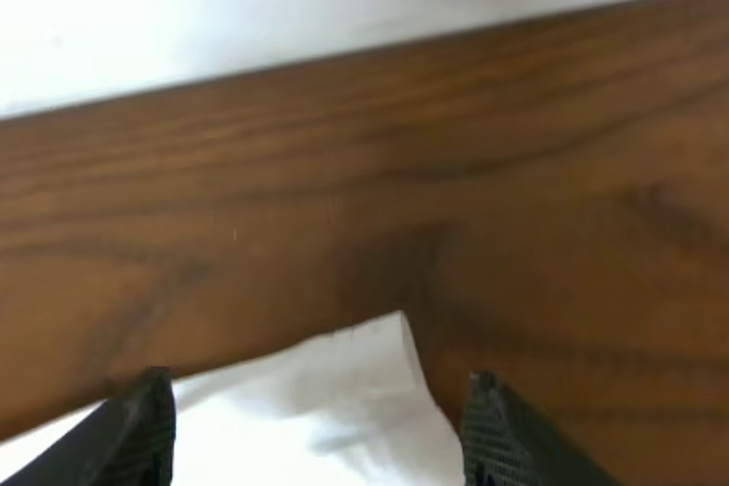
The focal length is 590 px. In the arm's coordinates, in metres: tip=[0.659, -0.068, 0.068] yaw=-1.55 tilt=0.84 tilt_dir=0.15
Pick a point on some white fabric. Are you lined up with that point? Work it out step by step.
White fabric: at (318, 447)
Where the gripper would land if lowered vertically: (355, 429)
Error right in the picture ≈ -0.010 m
Error up in the picture ≈ -0.005 m
Picture right, in the arm's axes = (cos(yaw), sin(yaw)) = (cos(-1.55), sin(-1.55)) = (0.021, -1.000)
Picture up, in the arm's axes = (-sin(yaw), cos(yaw)) = (1.000, 0.021)
Move = error right * picture right + error up * picture up = -0.010 * (0.021, -1.000) + (-0.005) * (1.000, 0.021) = (-0.005, 0.010) m
New position = tip + move = (0.659, -0.068) + (-0.005, 0.010) = (0.654, -0.058) m
Length of the move = sqrt((-0.005)^2 + 0.010^2) = 0.011 m
Lined up (within 0.02 m)? 0.011 < 0.02, so yes
